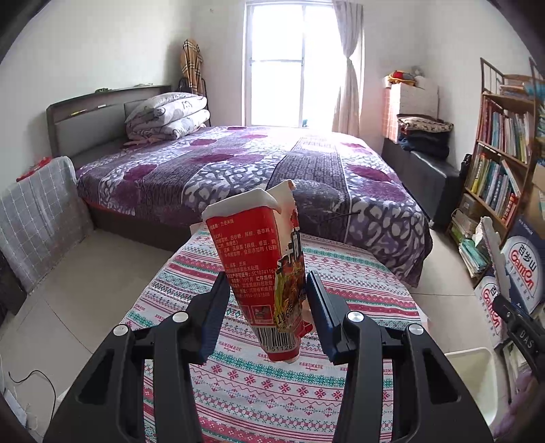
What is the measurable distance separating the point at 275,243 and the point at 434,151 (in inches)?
78.59

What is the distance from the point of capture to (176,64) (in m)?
1.828

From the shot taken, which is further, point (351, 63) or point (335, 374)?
point (351, 63)

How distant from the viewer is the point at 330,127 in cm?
221.9

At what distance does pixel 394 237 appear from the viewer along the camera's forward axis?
548 mm

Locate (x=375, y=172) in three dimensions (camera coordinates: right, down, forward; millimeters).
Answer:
(459, -228, 801)

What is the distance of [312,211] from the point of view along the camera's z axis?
59.7cm

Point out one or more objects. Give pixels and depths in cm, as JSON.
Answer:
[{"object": "red noodle packet", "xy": [262, 269], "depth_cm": 9.4}, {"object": "bench", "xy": [358, 283], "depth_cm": 43.2}]

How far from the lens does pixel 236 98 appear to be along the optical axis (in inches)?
91.16

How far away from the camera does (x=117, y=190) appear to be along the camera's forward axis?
2.517 ft

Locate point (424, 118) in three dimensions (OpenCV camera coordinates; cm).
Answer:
(147.6, -101.7, 137.6)

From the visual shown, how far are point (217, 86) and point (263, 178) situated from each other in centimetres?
236.2

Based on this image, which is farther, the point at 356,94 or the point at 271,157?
the point at 356,94

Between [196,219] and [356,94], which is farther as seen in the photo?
[356,94]

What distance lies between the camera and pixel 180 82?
1.895 meters

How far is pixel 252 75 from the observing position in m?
2.173

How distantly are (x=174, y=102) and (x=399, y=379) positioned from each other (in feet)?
6.261

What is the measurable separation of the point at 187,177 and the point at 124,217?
43.5 cm
